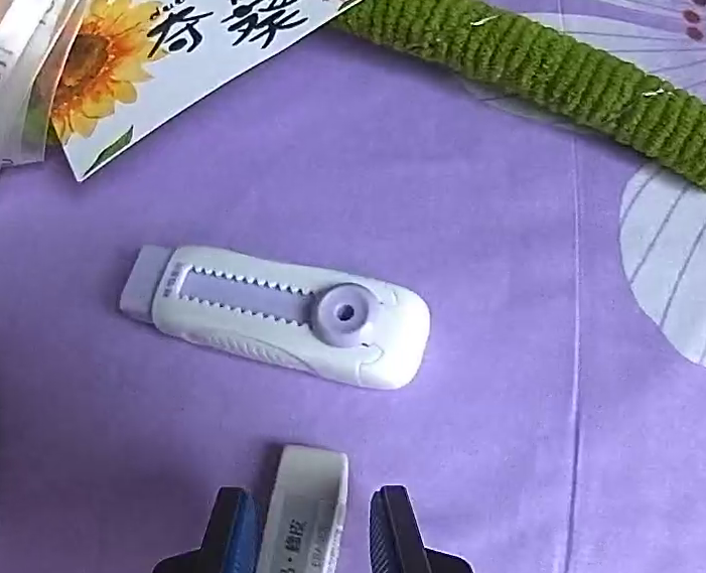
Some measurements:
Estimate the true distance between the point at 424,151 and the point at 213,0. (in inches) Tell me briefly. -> The Euclidean distance from the point at 424,151 to the point at 213,0 measures 3.2 in.
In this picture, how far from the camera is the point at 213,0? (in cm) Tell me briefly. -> The z-distance from the camera to the point at 213,0 is 17.9 cm.
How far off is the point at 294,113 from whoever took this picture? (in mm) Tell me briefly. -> Relative to the camera, the point at 294,113 sits at a depth of 190 mm.
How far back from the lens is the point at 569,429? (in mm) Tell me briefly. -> The camera is separated from the point at 569,429 by 138 mm.
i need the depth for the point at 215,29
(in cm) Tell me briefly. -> The estimated depth of the point at 215,29 from the camera is 17.4 cm.
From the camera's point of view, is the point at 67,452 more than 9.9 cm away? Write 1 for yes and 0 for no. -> 1
